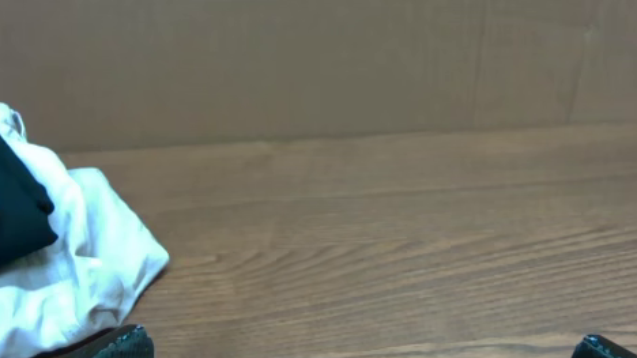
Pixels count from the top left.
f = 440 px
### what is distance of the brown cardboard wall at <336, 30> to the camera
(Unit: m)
0.558 m or so.

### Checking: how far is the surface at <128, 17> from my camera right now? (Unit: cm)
55.7 cm, roughly.

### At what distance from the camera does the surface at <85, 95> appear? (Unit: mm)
It's 607 mm away.

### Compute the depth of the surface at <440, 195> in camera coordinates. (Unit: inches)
That's 18.3 in.

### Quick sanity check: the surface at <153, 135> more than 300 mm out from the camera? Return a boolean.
True

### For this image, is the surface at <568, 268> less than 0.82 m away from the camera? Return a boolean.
True

